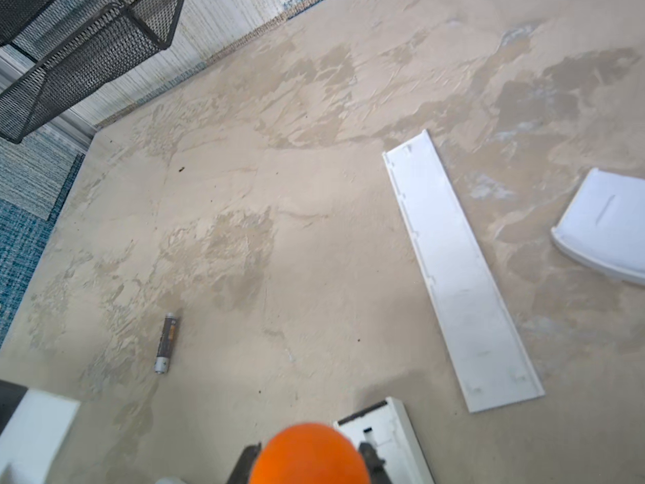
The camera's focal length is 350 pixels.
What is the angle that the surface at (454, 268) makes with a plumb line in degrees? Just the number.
89
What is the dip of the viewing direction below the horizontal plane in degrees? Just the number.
49
